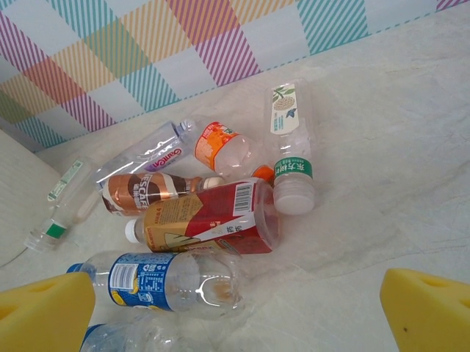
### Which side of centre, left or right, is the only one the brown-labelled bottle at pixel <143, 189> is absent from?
Right.

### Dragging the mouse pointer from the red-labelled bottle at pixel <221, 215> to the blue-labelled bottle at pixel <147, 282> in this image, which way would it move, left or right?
Left.

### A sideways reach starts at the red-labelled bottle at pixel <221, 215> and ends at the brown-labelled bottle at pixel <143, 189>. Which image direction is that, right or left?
Left.

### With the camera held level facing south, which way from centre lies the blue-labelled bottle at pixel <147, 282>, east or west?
East.

